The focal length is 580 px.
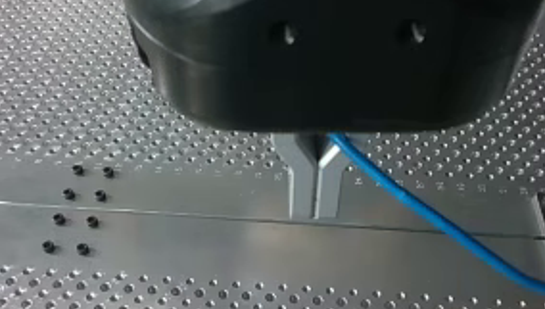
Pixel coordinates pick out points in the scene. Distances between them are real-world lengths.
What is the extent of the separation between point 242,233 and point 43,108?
273 millimetres

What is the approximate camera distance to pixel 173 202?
55.2 centimetres

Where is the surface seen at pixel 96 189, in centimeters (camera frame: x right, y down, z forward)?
(-16.9, 3.3, 56.0)

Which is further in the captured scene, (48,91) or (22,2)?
(22,2)

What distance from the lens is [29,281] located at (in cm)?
49.1

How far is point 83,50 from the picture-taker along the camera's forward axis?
0.70m

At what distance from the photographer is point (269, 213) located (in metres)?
0.55

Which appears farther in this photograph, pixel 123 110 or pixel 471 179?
pixel 123 110

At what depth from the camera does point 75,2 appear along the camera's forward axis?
768mm

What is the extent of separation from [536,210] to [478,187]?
0.182 feet

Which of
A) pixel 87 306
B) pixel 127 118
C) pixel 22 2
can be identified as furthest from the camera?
pixel 22 2

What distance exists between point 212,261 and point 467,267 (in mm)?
224

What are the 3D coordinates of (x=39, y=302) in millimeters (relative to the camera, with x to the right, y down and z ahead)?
(-192, 122, 478)

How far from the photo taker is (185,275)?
0.50 m

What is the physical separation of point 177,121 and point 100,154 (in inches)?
3.45

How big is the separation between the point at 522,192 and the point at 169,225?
34.2 cm

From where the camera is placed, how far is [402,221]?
21.36 inches

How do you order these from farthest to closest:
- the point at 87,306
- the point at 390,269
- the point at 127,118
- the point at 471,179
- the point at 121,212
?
the point at 127,118 → the point at 471,179 → the point at 121,212 → the point at 390,269 → the point at 87,306

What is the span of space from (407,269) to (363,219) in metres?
0.06

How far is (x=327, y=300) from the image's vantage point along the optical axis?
1.594 ft

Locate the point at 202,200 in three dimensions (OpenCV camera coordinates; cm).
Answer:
(-6.7, 4.4, 55.4)

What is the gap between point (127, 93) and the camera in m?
0.66

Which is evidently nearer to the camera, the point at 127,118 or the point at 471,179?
the point at 471,179
